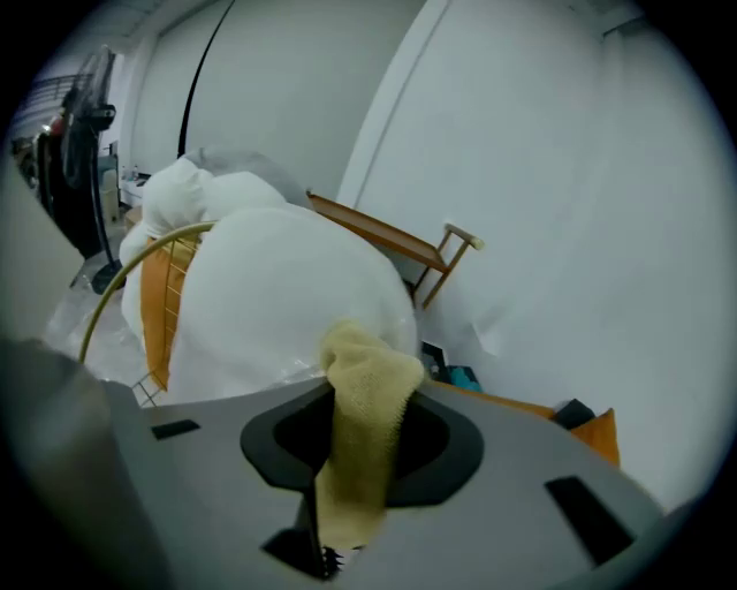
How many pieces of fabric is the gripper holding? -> The gripper is holding one piece of fabric.
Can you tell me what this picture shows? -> A gripper holds a piece of yellowish fabric in a pale-walled room, with a big rounded white object and a tilted wooden item behind it.
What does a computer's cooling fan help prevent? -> Overheating.
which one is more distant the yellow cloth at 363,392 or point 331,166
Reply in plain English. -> Point 331,166 is the more distant one.
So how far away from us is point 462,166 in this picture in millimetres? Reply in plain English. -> The camera is 625mm from point 462,166.
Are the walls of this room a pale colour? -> Yes, they're pale.
